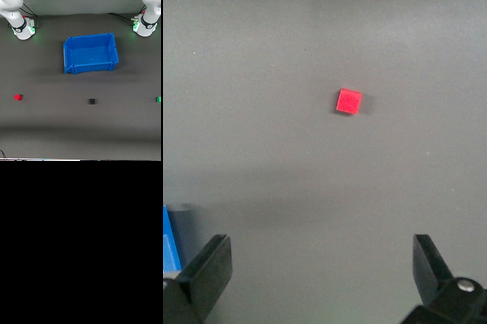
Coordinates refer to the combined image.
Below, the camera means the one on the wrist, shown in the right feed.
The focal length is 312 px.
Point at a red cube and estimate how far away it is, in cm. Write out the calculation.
Location: (349, 101)
Edges: (345, 113), (352, 90)
Apparent span = √((352 − 345)² + (113 − 90)²) = 24 px
Physical span ≈ 4.0 cm
Depth = focal length × physical span ÷ apparent span = 312 × 4.0 ÷ 24 = 52.0 cm
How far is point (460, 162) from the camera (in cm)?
57.0
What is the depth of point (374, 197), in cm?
58.7
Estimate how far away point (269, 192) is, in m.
0.590
